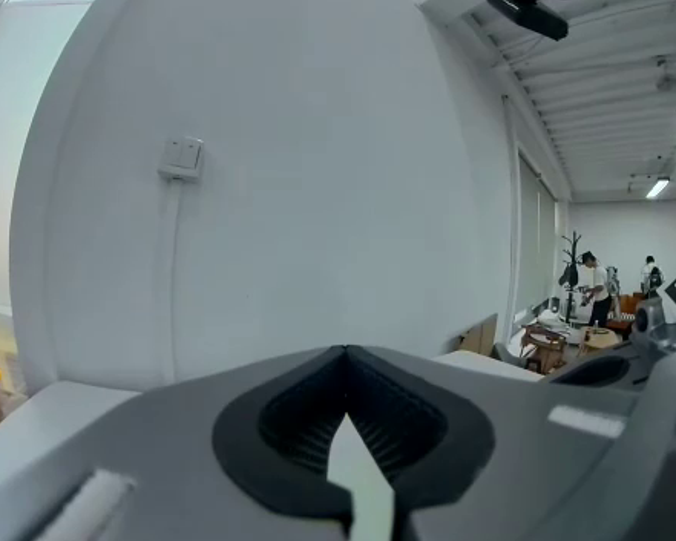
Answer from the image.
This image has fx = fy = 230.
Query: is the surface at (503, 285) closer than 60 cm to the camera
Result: no
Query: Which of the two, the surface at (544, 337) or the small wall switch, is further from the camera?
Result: The surface at (544, 337), I'd say.
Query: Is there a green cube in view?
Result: no
